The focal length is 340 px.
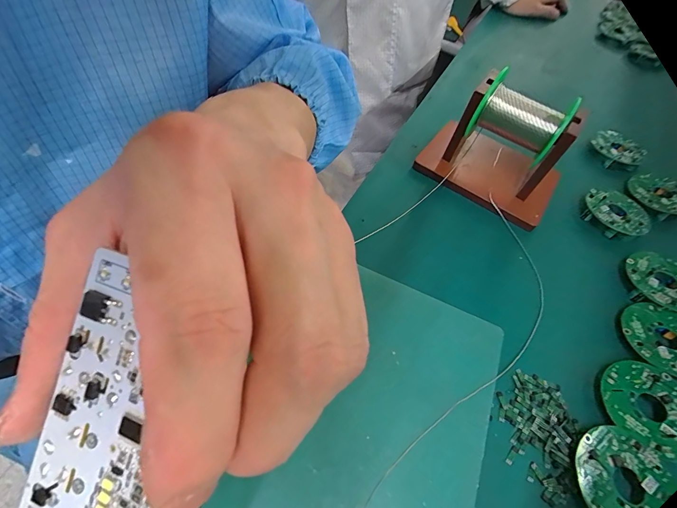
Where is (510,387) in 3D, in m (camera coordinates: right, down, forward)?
(0.128, 0.099, 0.251)

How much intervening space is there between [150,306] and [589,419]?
29.6cm

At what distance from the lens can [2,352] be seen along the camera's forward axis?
25.9cm

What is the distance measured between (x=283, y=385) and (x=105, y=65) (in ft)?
0.729

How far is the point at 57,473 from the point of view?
0.085 metres

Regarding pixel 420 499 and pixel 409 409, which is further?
pixel 409 409

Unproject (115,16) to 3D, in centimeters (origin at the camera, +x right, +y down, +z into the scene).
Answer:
(-12.3, -13.0, 18.6)

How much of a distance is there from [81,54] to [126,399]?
20.1cm

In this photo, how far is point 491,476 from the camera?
216mm

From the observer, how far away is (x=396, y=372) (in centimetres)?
24.4

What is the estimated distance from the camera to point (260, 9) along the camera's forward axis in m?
0.241

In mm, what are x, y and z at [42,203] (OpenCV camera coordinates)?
(-185, -31, 211)

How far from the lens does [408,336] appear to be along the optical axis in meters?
0.254

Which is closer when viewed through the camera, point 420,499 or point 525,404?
point 420,499

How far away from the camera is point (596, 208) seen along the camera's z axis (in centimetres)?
34.2

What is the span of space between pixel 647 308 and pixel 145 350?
374mm

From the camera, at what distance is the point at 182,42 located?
202 mm

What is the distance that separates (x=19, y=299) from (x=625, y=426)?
421mm

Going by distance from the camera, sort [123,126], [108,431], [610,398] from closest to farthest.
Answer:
[108,431]
[123,126]
[610,398]

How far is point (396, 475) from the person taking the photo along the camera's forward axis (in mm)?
207

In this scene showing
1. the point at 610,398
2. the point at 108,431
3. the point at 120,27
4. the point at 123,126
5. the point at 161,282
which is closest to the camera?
the point at 161,282

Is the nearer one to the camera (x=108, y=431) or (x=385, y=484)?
(x=108, y=431)

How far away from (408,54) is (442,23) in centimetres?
10.3
